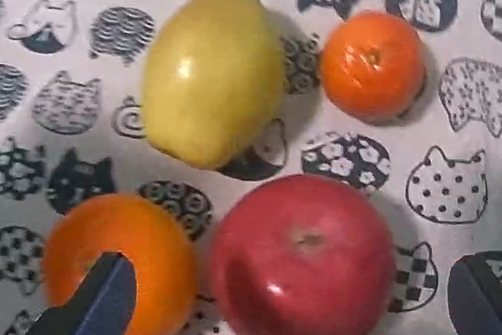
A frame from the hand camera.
**Question:** For the red apple near (300, 268) to reach the location of the yellow pear near (213, 80), what distances along the camera's left/right, up/down and forward/back are needed?
**Answer:** 3.3 cm to the left, 6.5 cm up, 3.4 cm forward

**Question:** Can you confirm whether the yellow pear is narrower than 15 cm? (Y/N)
**Answer:** Y

